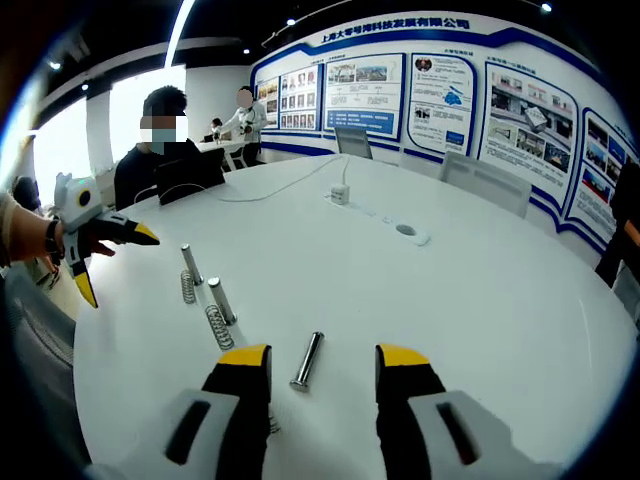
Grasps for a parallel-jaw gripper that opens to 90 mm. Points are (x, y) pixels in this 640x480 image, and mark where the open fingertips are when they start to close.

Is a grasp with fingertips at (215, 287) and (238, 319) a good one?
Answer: Yes

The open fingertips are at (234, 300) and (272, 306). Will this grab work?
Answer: No

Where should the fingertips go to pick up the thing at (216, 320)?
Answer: [[197, 312], [243, 289]]

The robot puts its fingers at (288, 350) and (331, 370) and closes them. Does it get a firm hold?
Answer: Yes

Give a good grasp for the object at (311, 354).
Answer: [[292, 356], [326, 365]]

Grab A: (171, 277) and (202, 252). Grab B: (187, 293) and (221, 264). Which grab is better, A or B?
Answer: A

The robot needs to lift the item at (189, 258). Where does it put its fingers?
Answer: [[179, 268], [201, 258]]

